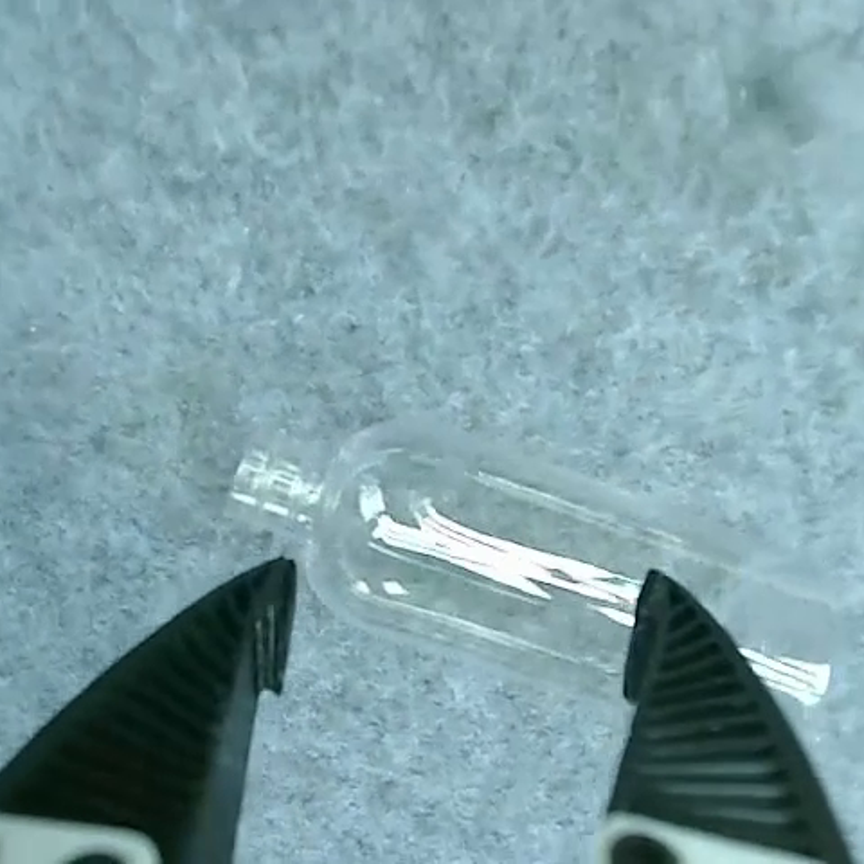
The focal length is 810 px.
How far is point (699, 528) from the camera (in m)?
0.171
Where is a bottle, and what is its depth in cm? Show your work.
Pixel: (450, 540)
Opposite edges: (234, 477), (826, 651)
Span in the image = √((826 − 234)² + (651 − 477)²) = 617 px
Real span ≈ 13.8 cm
Distance from the camera = focal length × real span ÷ span in the image = 810 × 13.8 ÷ 617 = 18.1 cm
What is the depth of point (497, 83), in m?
0.135
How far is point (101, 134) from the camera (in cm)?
14.0
